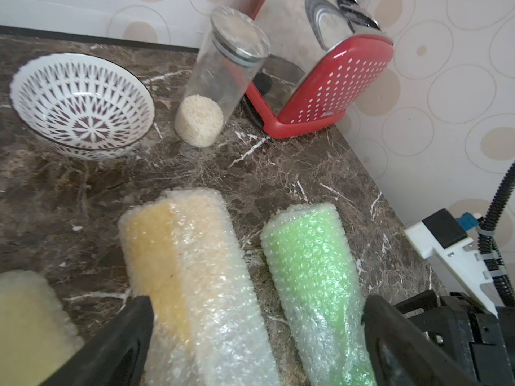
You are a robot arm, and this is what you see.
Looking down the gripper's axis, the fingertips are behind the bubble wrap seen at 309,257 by 12cm.
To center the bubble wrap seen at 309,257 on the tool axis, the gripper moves 5cm to the right and 10cm down.
